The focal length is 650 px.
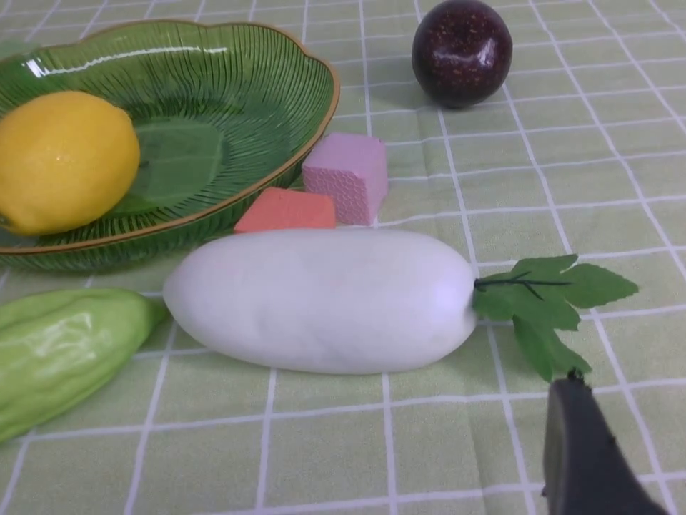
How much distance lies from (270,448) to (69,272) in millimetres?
157

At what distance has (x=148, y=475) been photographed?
0.25 meters

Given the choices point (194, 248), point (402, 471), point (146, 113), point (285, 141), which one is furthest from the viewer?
point (146, 113)

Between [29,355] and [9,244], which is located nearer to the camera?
[29,355]

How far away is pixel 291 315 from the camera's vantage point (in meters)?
0.25

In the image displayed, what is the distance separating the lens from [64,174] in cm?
34.7

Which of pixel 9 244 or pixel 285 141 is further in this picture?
pixel 285 141

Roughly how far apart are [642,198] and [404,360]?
0.17 meters

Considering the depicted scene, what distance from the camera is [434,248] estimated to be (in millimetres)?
256

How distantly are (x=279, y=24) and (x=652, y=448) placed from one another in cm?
44.4

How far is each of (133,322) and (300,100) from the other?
19.0 cm

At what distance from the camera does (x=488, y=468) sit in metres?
0.23

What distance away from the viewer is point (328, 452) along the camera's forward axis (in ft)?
0.81

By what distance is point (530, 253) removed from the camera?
0.32 meters

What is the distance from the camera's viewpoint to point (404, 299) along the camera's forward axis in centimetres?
24.2

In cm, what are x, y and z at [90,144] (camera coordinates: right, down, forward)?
(-13.4, -6.0, 35.8)

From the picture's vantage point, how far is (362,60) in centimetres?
48.7

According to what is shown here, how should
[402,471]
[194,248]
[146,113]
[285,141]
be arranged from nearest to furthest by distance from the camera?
[402,471], [194,248], [285,141], [146,113]

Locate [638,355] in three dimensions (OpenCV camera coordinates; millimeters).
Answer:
(124, 41, 264)

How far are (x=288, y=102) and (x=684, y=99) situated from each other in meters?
0.25

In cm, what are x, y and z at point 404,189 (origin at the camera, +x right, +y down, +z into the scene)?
(3.5, -3.9, 36.5)

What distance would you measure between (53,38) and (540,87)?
404 millimetres
